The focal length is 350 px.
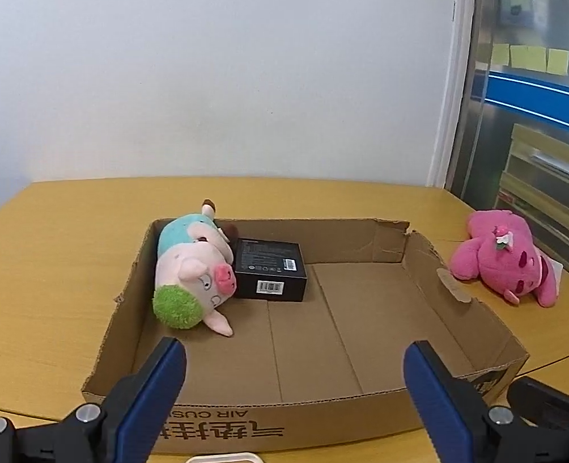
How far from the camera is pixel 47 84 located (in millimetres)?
753

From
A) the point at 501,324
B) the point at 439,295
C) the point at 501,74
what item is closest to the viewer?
the point at 501,324

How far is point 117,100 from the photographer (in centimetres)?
82.8

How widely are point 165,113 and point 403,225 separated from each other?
2.231 ft

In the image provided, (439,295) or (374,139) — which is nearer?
(439,295)

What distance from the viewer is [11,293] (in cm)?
42.2

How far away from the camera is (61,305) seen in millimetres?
421

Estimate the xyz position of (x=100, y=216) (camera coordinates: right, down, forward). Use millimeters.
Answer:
(-402, -36, 686)

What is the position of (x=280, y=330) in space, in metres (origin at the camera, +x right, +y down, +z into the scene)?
(-0.006, 0.126, 0.431)

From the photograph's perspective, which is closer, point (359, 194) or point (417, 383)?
point (417, 383)

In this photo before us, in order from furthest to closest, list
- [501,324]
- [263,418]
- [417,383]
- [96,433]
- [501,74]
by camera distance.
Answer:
[501,74] > [501,324] > [263,418] > [417,383] > [96,433]

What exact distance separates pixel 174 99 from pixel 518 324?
93.8 centimetres

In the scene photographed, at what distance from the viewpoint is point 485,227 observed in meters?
0.64

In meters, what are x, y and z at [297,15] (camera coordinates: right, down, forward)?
(0.030, -0.581, 0.807)

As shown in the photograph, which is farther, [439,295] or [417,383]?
[439,295]

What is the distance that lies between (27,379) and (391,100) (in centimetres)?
106.7

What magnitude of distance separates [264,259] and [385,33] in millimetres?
779

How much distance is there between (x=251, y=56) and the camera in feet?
2.77

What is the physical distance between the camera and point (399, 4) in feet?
2.69

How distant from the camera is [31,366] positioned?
0.32 meters

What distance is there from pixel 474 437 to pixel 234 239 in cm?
49.3

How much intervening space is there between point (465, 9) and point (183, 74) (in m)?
0.88

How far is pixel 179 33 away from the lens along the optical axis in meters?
0.78
